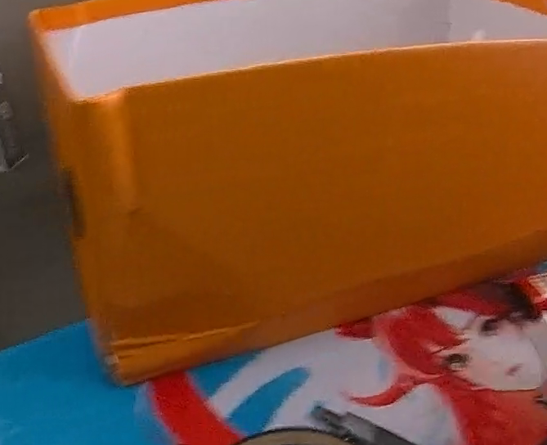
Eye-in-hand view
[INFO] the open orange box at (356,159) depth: 19.4 cm
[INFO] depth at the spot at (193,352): 20.6 cm
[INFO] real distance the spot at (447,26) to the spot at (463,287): 24.6 cm
